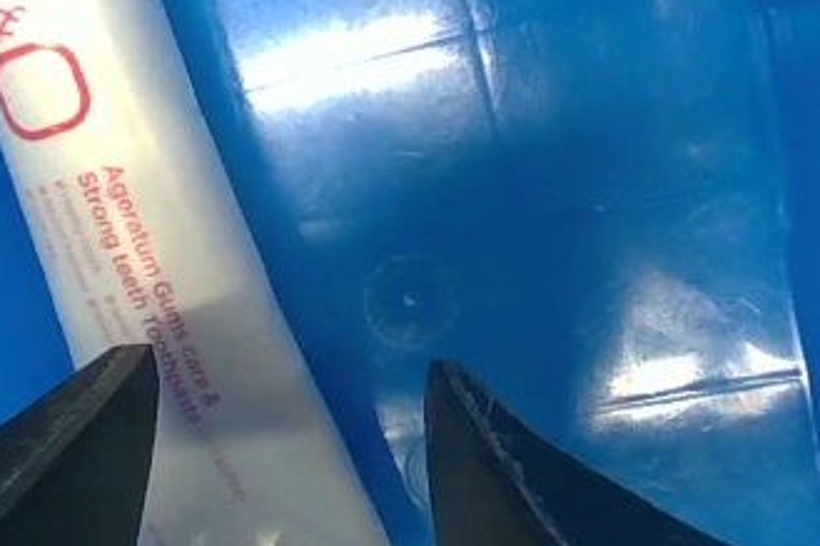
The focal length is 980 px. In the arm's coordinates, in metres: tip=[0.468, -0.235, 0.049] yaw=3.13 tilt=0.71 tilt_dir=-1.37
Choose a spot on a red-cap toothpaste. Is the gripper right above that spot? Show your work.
Red-cap toothpaste: pixel (88, 178)
Where the gripper would land: (292, 366)
Error right in the picture ≈ -0.028 m
Error up in the picture ≈ 0.031 m
Picture right, in the arm's axes = (cos(yaw), sin(yaw)) = (cos(3.13), sin(3.13)) = (-1.000, 0.012)
Picture up, in the arm's axes = (-sin(yaw), cos(yaw)) = (-0.012, -1.000)
Move = error right * picture right + error up * picture up = -0.028 * (-1.000, 0.012) + 0.031 * (-0.012, -1.000) = (0.028, -0.031) m
Goal = tip + move = (0.468, -0.235) + (0.028, -0.031) = (0.496, -0.266) m
Distance to move = sqrt(0.028^2 + (-0.031)^2) = 0.042 m
Lined up (within 0.02 m)? 0.042 >= 0.02, so no
